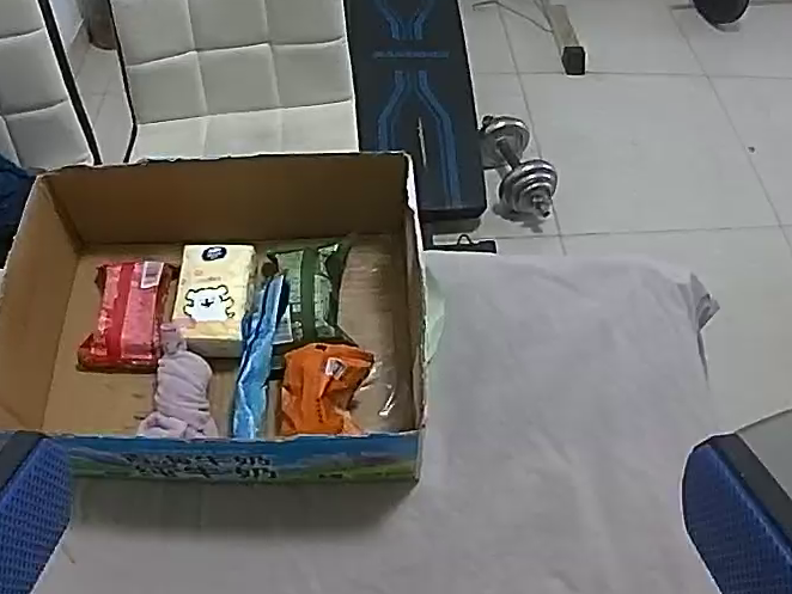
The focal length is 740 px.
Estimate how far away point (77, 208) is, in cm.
63.7
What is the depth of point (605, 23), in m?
2.118
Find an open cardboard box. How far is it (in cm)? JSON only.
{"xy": [20, 305], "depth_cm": 55.0}
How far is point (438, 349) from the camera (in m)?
0.605
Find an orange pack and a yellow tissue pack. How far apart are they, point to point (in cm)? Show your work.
Orange pack: at (322, 389), depth ≈ 52.7 cm
Yellow tissue pack: at (214, 299), depth ≈ 58.9 cm
Gap across the image ≈ 10.9 cm
Depth gap = 58.9 − 52.7 = 6.2 cm
Straight-line distance = √(gap across the image² + depth gap²) = √(10.9² + 6.2²) = 12.5 cm
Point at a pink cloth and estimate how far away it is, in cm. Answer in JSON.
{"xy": [181, 396], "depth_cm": 54.0}
